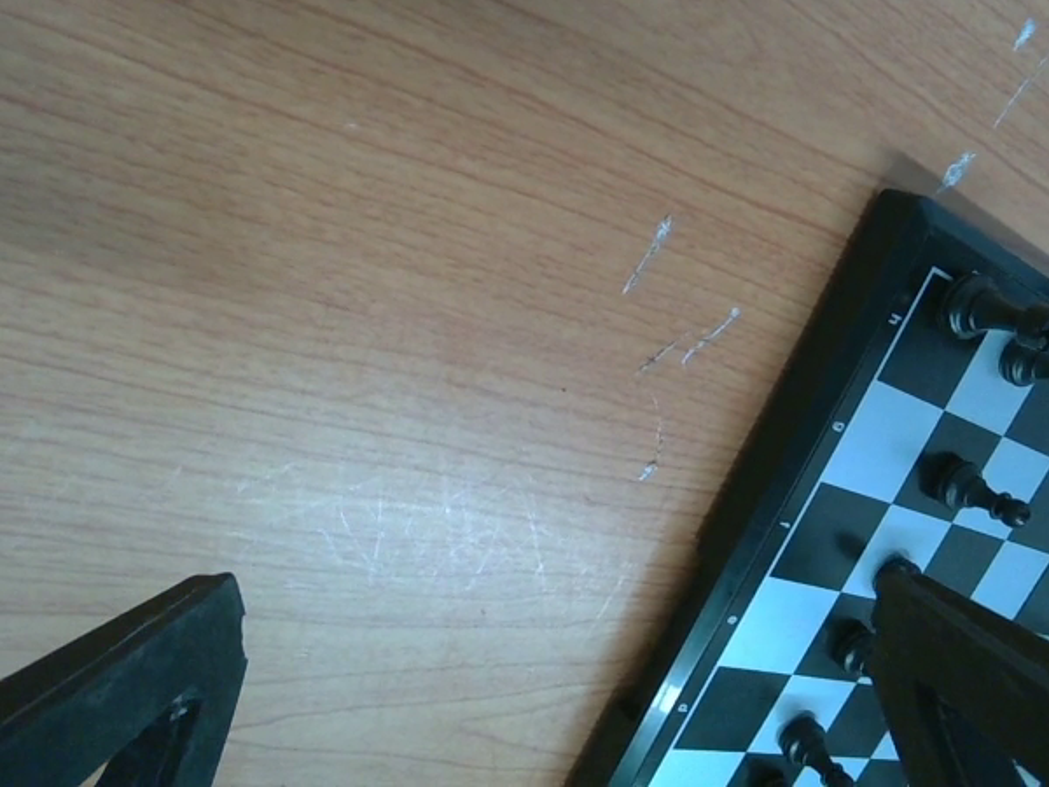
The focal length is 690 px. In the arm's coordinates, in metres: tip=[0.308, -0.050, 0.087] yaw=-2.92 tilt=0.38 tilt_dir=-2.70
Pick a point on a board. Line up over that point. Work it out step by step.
Board: pixel (880, 392)
Where the gripper would land: (441, 415)
Gap right in the image ≈ 0.116 m
Gap up in the image ≈ -0.005 m (measured parallel to the ground, though from here the point appears above the landing spot)
Image right, in the arm's axes = (cos(yaw), sin(yaw)) = (cos(-2.92), sin(-2.92)) = (-0.976, -0.220)
Image up, in the arm's axes = (-sin(yaw), cos(yaw)) = (0.220, -0.976)
Move = gap right × image right + gap up × image up = 0.116 × (-0.976, -0.220) + (-0.005) × (0.220, -0.976) = (-0.114, -0.021) m
New position = tip + move = (0.308, -0.050) + (-0.114, -0.021) = (0.194, -0.071) m
Length of the move = √((-0.114)² + (-0.021)²) = 0.116 m
Lined up to begin with (within 0.02 m)? 0.116 ≥ 0.02, so no
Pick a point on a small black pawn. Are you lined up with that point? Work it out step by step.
Small black pawn: pixel (962, 488)
Where the gripper would land: (441, 415)
Gap right in the image ≈ 0.147 m
Gap up in the image ≈ -0.037 m
Image right, in the arm's axes = (cos(yaw), sin(yaw)) = (cos(-2.92), sin(-2.92)) = (-0.976, -0.220)
Image up, in the arm's axes = (-sin(yaw), cos(yaw)) = (0.220, -0.976)
Move = gap right × image right + gap up × image up = 0.147 × (-0.976, -0.220) + (-0.037) × (0.220, -0.976) = (-0.152, 0.004) m
New position = tip + move = (0.308, -0.050) + (-0.152, 0.004) = (0.156, -0.046) m
Length of the move = √((-0.152)² + 0.004²) = 0.152 m
Lined up (within 0.02 m)? 0.152 ≥ 0.02, so no
